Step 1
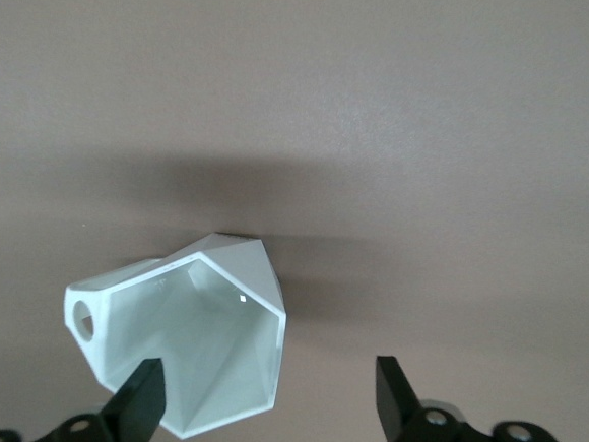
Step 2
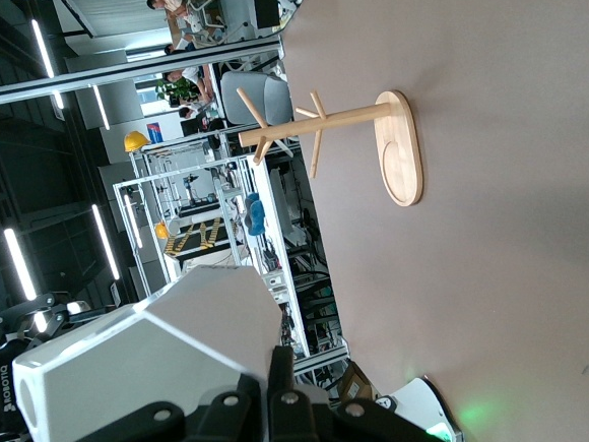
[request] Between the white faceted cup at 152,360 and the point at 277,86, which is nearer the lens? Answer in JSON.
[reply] {"answer": "white faceted cup at 152,360"}
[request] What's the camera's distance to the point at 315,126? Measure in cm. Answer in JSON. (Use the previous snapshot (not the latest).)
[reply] {"answer_cm": 24.3}
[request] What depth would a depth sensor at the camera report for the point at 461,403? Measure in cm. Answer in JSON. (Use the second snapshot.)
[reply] {"answer_cm": 78.8}
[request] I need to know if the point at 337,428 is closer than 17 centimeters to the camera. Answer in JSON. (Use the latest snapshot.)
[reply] {"answer": true}
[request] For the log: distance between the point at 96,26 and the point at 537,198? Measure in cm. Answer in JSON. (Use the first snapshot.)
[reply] {"answer_cm": 29.2}
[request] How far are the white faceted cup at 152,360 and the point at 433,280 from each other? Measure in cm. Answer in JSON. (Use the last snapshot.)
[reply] {"answer_cm": 69.6}
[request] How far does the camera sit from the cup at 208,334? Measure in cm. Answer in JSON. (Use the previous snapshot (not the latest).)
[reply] {"answer_cm": 23.1}
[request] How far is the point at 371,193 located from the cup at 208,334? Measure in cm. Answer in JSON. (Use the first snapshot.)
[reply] {"answer_cm": 13.1}
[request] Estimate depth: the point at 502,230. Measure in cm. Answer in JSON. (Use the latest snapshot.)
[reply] {"answer_cm": 54.7}
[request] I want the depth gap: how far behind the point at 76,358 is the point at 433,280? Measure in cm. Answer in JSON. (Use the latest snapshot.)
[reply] {"answer_cm": 62.4}
